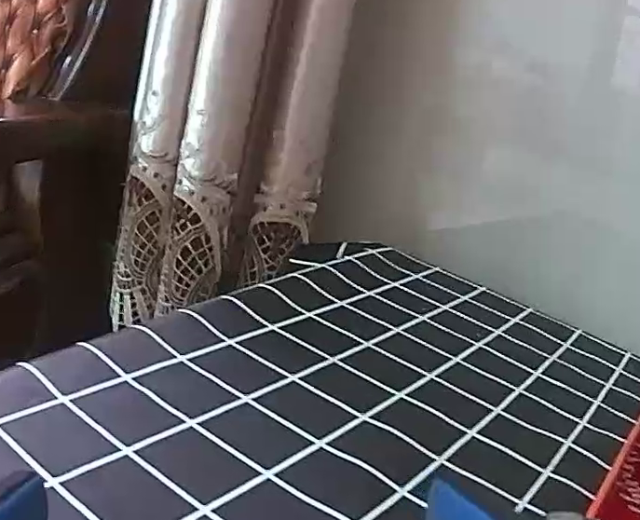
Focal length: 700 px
Q1. Say the depth of point 52,161. Report lengths in cm.
A1. 63.5 centimetres.

Q2. How far away does point 123,469 sit from the point where this was shot? Report lengths in cm.
A2. 25.9 centimetres.

Q3. What's the depth of point 306,231 in this frame? Report lengths in cm.
A3. 63.7 centimetres.

Q4. Taking point 551,352 as the reference, how far behind it is point 229,216 in depth? Report lengths in cm.
A4. 11.8 centimetres.

Q5. What is the distance between the camera and point 516,305? Report lengths in cm.
A5. 55.6 centimetres.

Q6. Less than 100 centimetres from the camera: is that where point 626,277 is? Yes or no?
A6. Yes.

